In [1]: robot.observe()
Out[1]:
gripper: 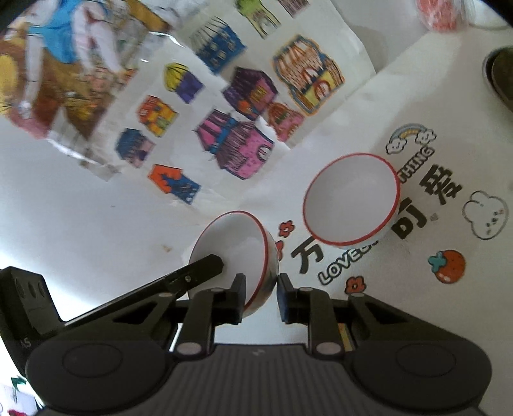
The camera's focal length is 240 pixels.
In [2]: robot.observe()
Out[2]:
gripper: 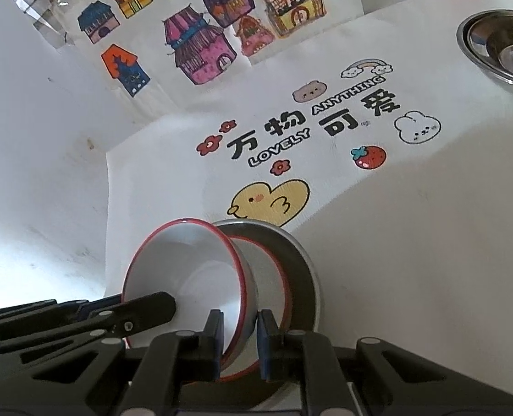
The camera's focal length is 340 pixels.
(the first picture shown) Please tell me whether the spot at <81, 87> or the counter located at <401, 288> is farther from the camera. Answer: The spot at <81, 87>.
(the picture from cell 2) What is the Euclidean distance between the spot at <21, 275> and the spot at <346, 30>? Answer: About 805 millimetres.
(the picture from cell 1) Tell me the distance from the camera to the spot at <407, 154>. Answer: About 202 millimetres.
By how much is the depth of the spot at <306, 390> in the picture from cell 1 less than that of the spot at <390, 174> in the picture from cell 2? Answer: 217 millimetres.
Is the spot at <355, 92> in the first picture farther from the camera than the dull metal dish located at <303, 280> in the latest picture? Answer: Yes.
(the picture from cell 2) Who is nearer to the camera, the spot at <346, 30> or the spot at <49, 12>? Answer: The spot at <49, 12>.
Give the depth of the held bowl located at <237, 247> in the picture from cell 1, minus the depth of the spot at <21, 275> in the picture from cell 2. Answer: -443 millimetres.
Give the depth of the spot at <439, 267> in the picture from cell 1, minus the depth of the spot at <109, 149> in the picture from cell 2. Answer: -361 millimetres.
